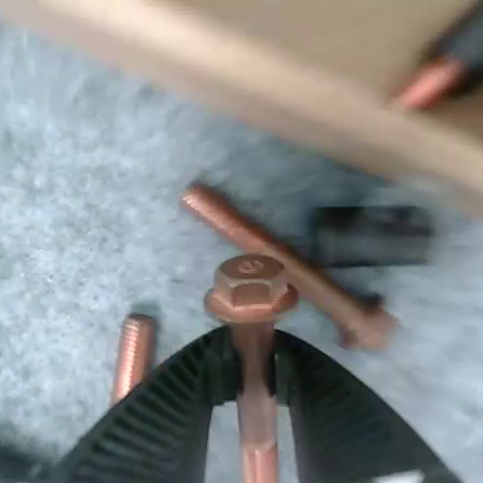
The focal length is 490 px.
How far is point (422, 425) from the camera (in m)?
0.174
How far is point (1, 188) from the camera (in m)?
0.137
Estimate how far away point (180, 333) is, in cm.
15.4
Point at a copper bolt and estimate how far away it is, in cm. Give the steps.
Location: (365, 325)
Opposite edges: (182, 198), (386, 342)
Apparent span = sqrt((386 - 182)^2 + (342 - 198)^2) = 250 px
Physical span: about 7.4 cm
Depth = focal length * physical span / apparent span = 490 * 7.4 / 250 = 14.5 cm
